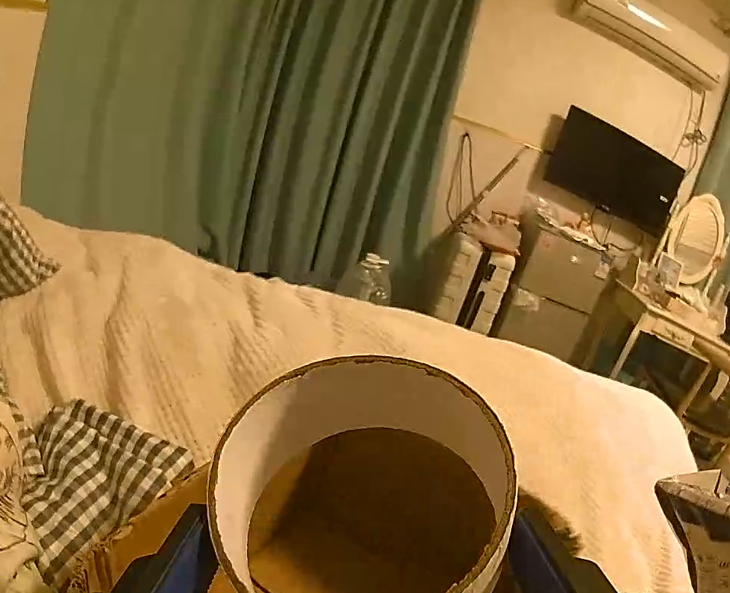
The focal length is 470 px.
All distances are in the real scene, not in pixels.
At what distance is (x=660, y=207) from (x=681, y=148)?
38.5 cm

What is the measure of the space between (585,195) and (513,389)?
1.97 meters

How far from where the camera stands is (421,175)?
2219mm

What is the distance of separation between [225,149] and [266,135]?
39.1cm

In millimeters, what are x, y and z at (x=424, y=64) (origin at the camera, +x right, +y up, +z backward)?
(281, 1158, -2075)

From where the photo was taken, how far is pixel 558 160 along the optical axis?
2.12 meters

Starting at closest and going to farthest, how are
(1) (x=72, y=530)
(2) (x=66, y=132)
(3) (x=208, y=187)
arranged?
(1) (x=72, y=530) → (2) (x=66, y=132) → (3) (x=208, y=187)

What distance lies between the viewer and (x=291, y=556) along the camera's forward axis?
329 mm

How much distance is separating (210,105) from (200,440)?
5.198 feet

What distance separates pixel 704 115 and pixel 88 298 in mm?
2837

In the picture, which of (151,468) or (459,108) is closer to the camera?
(151,468)

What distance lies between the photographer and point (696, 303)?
6.707ft

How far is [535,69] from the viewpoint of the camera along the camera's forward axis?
203.6cm

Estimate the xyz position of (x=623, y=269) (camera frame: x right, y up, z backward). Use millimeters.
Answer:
(1363, 196, -2200)

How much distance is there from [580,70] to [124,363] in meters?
2.41

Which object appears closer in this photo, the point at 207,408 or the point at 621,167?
the point at 207,408

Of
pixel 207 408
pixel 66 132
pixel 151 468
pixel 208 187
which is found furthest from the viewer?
pixel 208 187

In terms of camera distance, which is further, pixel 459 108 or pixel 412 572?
pixel 459 108

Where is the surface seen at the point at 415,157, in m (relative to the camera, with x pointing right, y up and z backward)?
(0.239, 0.687, -2.195)

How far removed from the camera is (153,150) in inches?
50.32

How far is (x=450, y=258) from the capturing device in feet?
6.84

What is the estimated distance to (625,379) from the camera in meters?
2.03

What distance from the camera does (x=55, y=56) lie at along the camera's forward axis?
27.89 inches
